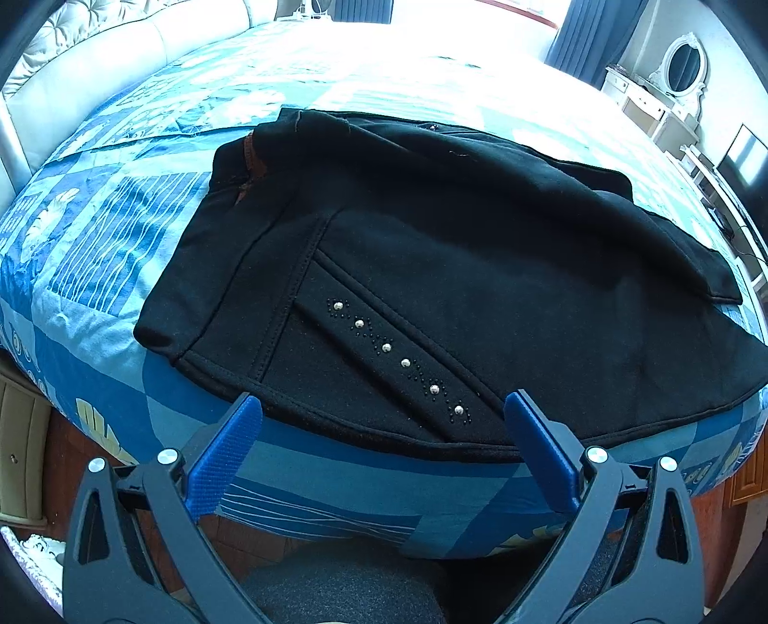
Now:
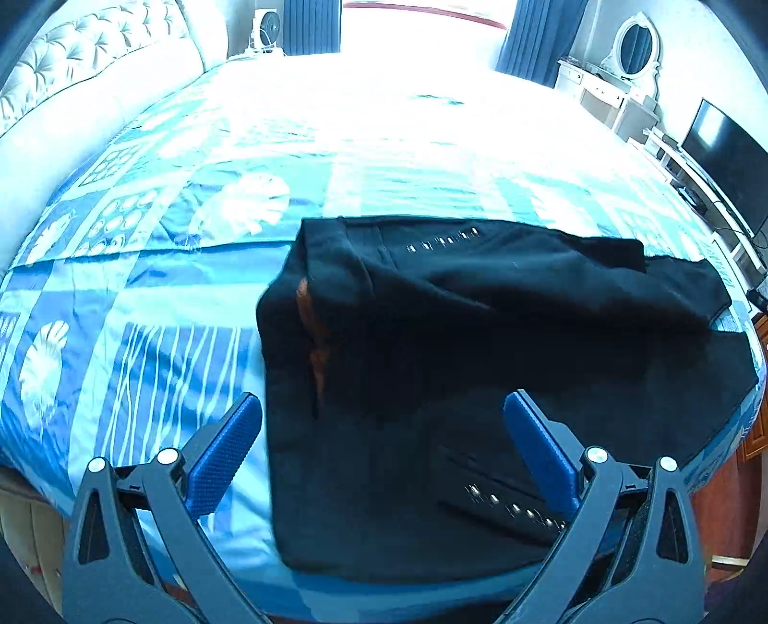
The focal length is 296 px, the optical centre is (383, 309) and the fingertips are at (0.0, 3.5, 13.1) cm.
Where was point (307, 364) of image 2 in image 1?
[237, 188]
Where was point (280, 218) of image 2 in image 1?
[269, 114]
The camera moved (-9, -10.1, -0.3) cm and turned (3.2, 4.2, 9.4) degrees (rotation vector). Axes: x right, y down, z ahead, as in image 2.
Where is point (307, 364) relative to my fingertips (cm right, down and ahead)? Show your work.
Same point in image 1: (237, 188)
Lens distortion: too large to triangulate
Depth ~ 19.6 cm
Right of the camera ~ -5.2 cm
Down from the camera ~ 3.7 cm
Offset = (right, down, depth) - fingertips = (-5.2, 3.7, 19.6) - (0.0, 3.5, 13.1) = (-5.2, 0.2, 6.5) cm
Between the fingers? no
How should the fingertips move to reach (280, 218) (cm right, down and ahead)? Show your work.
Same point in image 1: (269, 114)
Lens distortion: too large to triangulate
Depth ~ 29.1 cm
Right of the camera ~ -11.0 cm
Down from the camera ~ -9.8 cm
Offset = (right, down, depth) - fingertips = (-11.0, -9.8, 29.1) - (0.0, 3.5, 13.1) = (-11.0, -13.3, 16.0) cm
Between the fingers? no
